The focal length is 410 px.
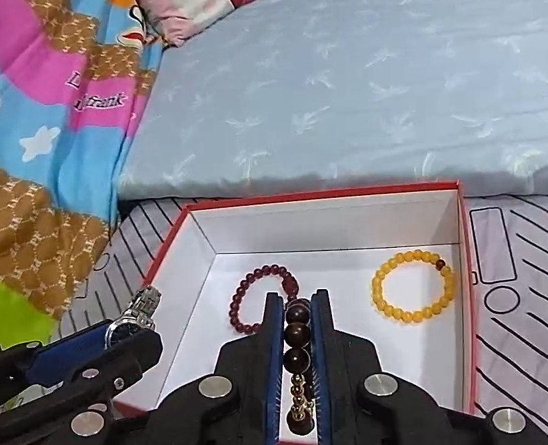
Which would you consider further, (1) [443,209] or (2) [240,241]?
(2) [240,241]

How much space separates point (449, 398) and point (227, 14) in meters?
0.926

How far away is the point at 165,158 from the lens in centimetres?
48.7

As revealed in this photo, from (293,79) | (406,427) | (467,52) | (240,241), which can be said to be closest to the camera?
(406,427)

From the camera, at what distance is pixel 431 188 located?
0.278 meters

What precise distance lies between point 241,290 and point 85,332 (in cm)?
17.8

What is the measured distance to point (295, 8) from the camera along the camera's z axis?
0.772 meters

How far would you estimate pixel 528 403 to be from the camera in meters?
0.203

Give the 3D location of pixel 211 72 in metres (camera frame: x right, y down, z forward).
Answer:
(-0.106, -0.245, 0.642)

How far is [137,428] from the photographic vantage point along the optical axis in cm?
7.2

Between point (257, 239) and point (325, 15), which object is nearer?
point (257, 239)

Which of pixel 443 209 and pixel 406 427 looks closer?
pixel 406 427

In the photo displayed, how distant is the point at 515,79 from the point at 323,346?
0.426 metres

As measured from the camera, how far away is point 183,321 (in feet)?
1.117

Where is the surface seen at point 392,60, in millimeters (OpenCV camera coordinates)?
(151, -208, 487)

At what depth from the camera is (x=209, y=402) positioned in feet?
0.245

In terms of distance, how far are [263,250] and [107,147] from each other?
292 millimetres

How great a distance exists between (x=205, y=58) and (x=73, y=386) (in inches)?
26.58

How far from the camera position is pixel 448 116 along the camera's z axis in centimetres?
37.2

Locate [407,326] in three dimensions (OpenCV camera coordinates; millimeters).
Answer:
(93, 74, 275)

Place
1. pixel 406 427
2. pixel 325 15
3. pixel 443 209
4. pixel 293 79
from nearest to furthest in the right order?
pixel 406 427, pixel 443 209, pixel 293 79, pixel 325 15

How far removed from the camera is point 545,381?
8.14 inches

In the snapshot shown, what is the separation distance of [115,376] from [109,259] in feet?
1.062
